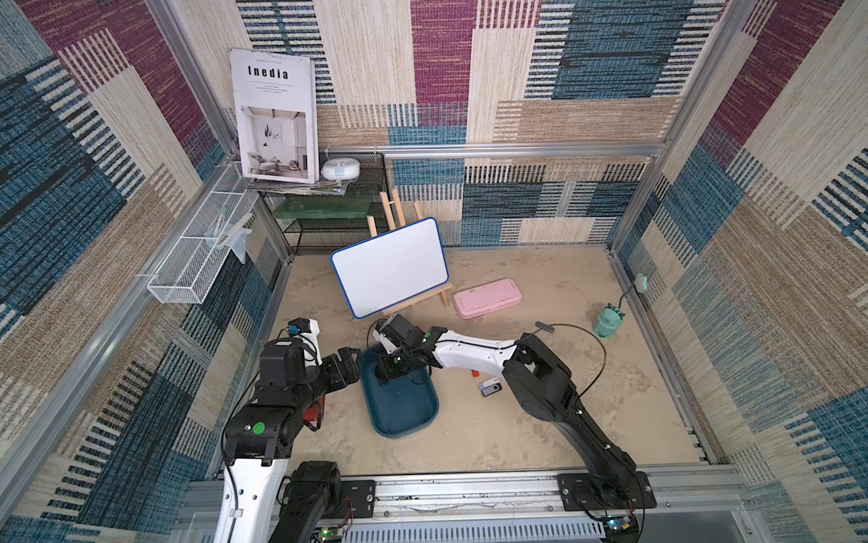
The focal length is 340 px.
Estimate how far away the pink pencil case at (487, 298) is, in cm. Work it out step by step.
Actual size ≈ 21.4 cm
Edge pixels: (455, 307), (519, 288)
Size in the image = √((519 - 455)² + (307 - 288)²) = 67 px
Distance = focal length × actual size / size in the image = 340 × 21.4 / 67 = 108.6 cm
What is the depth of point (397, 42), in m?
0.76
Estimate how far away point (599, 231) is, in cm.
122.5
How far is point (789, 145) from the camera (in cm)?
63.8
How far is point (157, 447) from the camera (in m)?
0.69
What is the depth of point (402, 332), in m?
0.76
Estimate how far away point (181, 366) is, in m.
0.76
